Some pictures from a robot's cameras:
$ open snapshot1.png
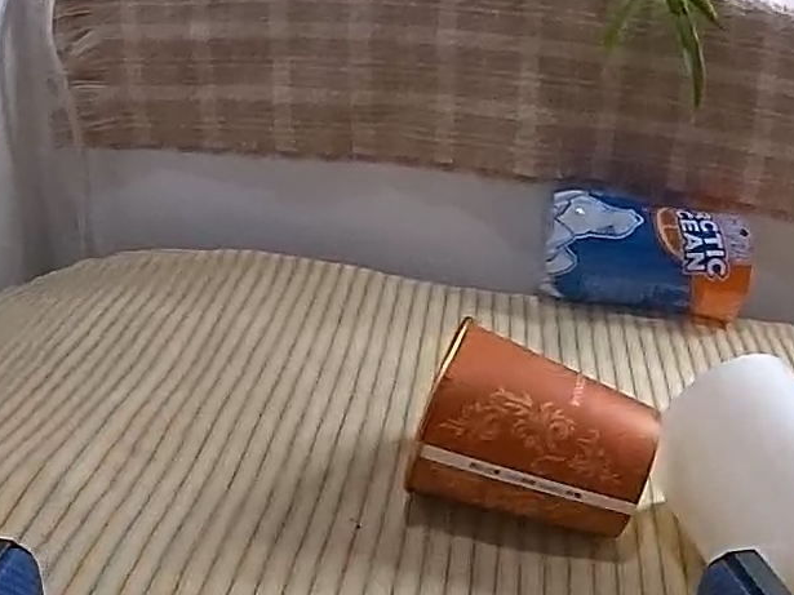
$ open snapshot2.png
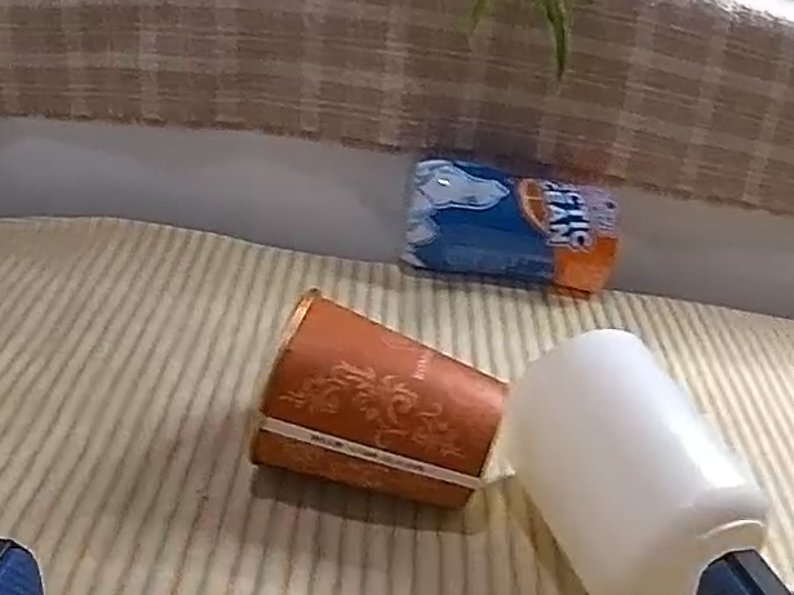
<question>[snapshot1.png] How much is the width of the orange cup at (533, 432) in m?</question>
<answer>0.058m</answer>
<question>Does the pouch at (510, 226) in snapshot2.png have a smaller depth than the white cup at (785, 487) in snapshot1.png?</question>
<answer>No</answer>
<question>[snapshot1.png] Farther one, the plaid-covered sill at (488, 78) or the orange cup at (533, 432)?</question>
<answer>The plaid-covered sill</answer>
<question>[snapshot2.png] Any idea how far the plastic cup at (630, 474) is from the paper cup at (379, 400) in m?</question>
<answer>0.091m</answer>
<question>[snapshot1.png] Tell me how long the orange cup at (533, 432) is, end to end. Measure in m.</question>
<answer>0.085m</answer>
